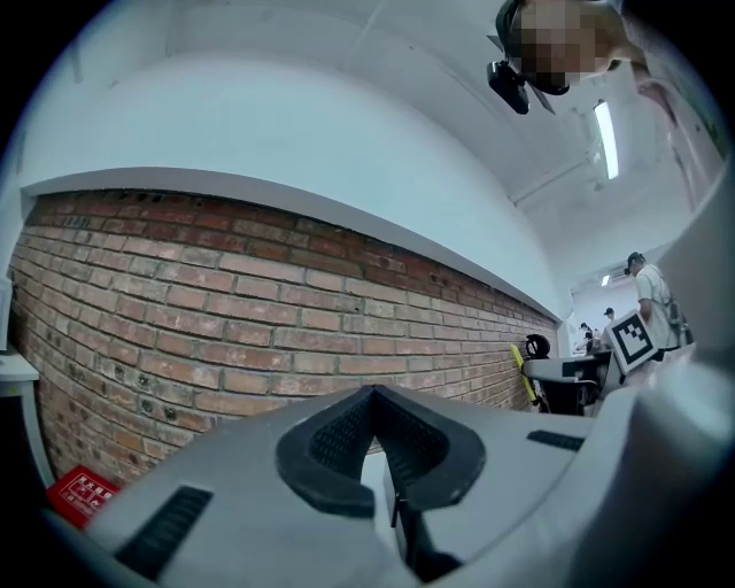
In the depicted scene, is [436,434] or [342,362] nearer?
[436,434]

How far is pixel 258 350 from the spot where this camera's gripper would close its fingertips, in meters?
0.391

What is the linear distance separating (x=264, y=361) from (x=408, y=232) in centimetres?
54.8

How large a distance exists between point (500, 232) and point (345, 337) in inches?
48.06

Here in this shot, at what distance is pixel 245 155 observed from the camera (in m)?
0.324

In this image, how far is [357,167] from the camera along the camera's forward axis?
0.492 meters

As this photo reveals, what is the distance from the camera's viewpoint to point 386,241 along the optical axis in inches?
23.14

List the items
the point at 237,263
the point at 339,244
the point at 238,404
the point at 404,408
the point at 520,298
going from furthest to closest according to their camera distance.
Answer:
1. the point at 520,298
2. the point at 339,244
3. the point at 237,263
4. the point at 238,404
5. the point at 404,408

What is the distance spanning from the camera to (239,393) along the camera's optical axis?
1.055 ft

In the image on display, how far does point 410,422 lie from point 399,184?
2.258 feet

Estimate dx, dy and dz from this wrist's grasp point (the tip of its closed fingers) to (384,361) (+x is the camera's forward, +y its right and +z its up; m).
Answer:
(0.405, 0.038, -0.150)

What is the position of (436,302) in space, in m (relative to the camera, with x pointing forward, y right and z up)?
(0.691, 0.280, -0.029)

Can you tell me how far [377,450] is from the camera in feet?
1.376

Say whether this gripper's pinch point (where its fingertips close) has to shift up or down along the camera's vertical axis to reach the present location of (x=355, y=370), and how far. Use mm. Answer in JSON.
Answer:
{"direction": "down", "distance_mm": 159}

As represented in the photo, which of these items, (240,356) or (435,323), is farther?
(435,323)

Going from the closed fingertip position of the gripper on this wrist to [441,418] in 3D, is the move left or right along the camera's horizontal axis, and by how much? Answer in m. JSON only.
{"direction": "right", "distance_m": 0.024}

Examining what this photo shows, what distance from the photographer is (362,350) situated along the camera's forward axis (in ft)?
1.619

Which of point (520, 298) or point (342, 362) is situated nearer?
point (342, 362)

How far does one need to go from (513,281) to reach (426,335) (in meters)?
0.755

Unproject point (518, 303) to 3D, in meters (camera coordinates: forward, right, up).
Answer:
(1.163, 1.222, -0.066)

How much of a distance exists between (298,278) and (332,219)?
202 millimetres

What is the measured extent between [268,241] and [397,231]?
395 millimetres

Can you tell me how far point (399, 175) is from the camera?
0.585 metres

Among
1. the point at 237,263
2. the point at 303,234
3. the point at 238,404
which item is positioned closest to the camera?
the point at 238,404

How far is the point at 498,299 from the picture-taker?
98.8 centimetres

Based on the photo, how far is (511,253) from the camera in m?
0.999

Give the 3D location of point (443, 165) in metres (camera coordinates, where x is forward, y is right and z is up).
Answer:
(0.853, 0.449, 0.785)
